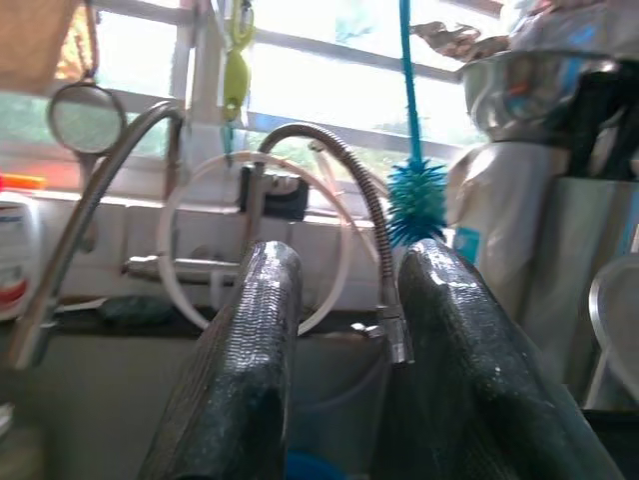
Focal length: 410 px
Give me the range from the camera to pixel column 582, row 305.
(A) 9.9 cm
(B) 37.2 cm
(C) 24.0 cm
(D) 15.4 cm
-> B
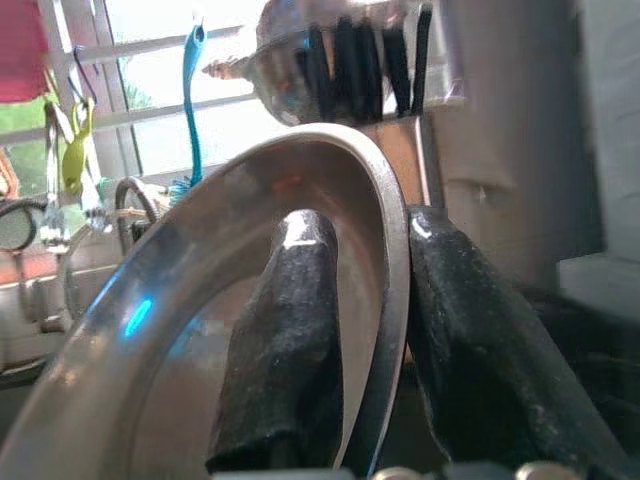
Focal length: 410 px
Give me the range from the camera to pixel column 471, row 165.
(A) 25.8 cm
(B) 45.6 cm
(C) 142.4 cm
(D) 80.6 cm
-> B
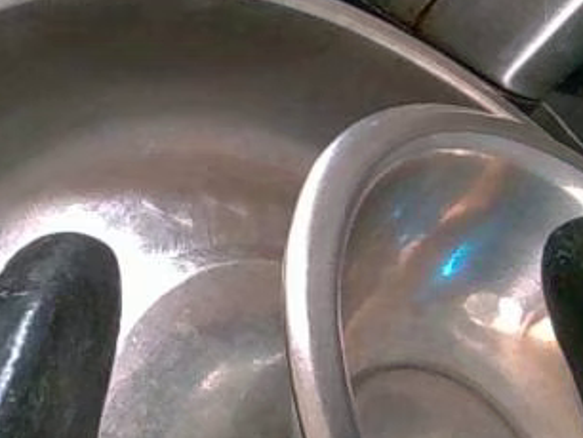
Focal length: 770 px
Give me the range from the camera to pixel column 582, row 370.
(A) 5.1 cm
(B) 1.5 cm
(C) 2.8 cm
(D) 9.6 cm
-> D
